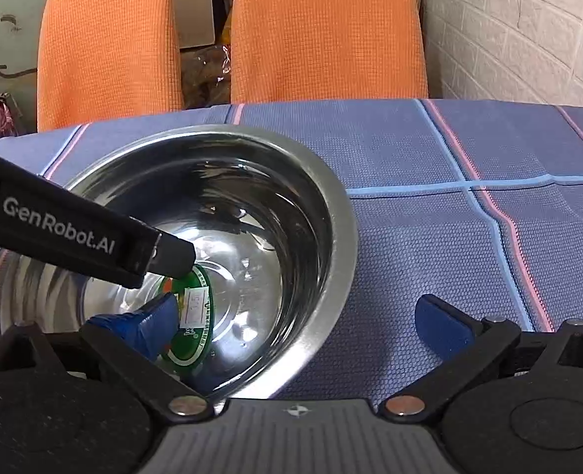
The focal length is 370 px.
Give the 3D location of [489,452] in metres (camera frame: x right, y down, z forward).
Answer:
(0.029, 0.033, 0.043)

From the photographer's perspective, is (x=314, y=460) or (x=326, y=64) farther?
(x=326, y=64)

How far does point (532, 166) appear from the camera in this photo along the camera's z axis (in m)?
0.218

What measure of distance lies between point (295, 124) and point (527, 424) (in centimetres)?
25.0

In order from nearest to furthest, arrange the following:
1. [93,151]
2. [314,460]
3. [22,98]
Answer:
[314,460] < [93,151] < [22,98]

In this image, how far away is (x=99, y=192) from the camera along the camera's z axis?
166 mm

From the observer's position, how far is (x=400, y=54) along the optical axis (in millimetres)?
643

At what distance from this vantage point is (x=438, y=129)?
253 mm

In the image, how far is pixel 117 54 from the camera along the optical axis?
0.608 m

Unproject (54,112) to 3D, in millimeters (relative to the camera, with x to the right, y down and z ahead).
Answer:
(-539, -269, 677)

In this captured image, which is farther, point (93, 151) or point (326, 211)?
point (93, 151)

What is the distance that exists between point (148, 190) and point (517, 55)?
0.632m

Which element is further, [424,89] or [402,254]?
[424,89]

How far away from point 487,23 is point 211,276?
725 millimetres

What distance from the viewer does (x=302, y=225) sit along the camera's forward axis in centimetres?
14.6

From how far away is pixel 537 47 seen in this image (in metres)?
0.435

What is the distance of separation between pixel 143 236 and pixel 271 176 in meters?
0.065

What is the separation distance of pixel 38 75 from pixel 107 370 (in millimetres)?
863

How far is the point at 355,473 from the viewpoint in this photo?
43mm

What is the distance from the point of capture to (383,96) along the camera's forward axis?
687 millimetres

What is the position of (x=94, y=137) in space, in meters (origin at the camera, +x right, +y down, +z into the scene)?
(-0.170, -0.082, 0.279)

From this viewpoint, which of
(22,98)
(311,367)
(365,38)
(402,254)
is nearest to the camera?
(311,367)

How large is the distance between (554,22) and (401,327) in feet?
1.756
